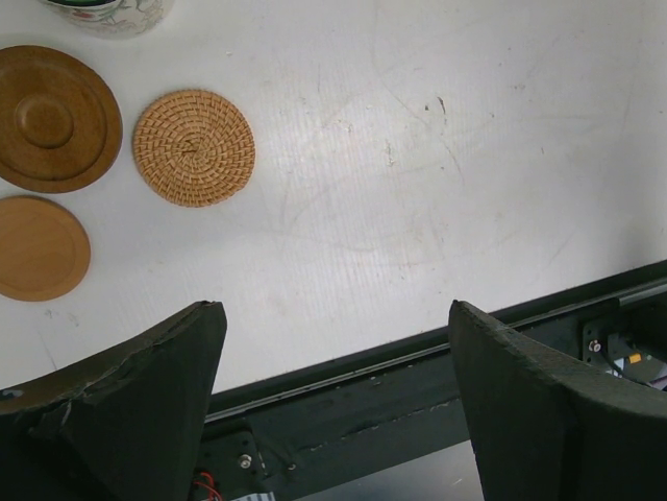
(1) Tell me how much more distant pixel x=415, y=197 is than pixel x=564, y=469. [centimeters] Roughly is fine. Write numbers in words.
Solution: thirty-eight centimetres
(2) Work out how far pixel x=540, y=128 is from pixel x=46, y=54. [centimeters] Roughly is fine. Write numbers in words.
Solution: forty-five centimetres
(3) What depth does the camera see pixel x=469, y=293 at? [centimeters] Roughly is fine. Write numbers in words.
Solution: fifty centimetres
(4) Measure pixel x=469, y=293 to pixel x=564, y=469, straight line. [centimeters] Roughly is fine. Write numbers in words.
Solution: forty-four centimetres
(5) Which one is farther, camera-wise: pixel x=46, y=54 or pixel x=540, y=128?
Solution: pixel x=540, y=128
